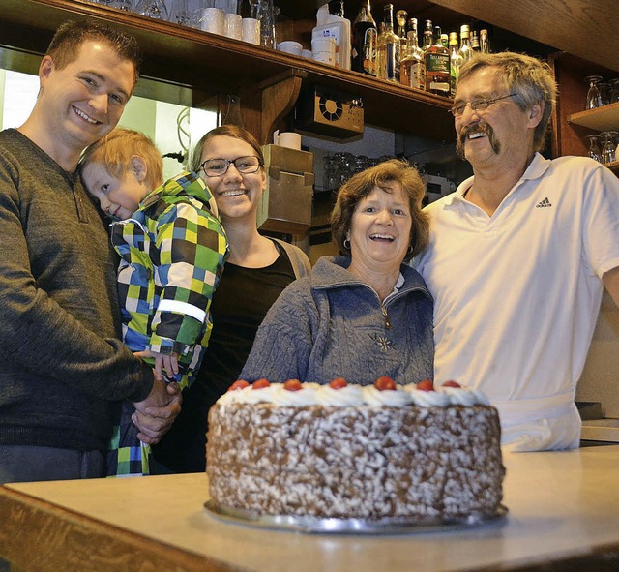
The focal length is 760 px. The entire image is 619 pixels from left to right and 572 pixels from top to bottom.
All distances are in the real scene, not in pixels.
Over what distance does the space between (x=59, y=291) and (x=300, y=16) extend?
6.84 ft

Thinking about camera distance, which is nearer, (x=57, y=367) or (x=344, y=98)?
(x=57, y=367)

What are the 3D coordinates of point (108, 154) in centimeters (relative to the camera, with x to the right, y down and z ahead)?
(-52, -34, 198)

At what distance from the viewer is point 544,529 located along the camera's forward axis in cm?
81

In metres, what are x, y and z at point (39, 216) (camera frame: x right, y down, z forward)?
(-0.60, -0.15, 1.70)

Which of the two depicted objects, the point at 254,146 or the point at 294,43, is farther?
the point at 294,43

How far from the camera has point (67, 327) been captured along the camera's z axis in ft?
5.17

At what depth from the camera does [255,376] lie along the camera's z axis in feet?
5.38

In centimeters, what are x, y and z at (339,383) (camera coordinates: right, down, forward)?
(4, 12, 91)

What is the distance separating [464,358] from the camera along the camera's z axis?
1.79 meters

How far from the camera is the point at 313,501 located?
2.77 ft

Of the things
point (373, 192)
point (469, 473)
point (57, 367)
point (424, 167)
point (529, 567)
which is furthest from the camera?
point (424, 167)

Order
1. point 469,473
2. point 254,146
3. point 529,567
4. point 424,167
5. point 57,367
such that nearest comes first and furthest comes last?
point 529,567 → point 469,473 → point 57,367 → point 254,146 → point 424,167

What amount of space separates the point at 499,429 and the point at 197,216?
115 cm

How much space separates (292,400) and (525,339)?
997mm

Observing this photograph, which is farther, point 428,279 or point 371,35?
point 371,35

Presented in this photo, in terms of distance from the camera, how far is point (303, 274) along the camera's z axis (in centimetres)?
222

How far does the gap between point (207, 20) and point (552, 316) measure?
69.9 inches

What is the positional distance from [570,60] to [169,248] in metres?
2.52

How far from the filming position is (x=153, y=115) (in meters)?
3.05

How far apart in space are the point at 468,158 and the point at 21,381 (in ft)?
3.95

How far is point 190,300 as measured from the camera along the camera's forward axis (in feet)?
5.99

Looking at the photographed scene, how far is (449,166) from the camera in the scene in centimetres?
387
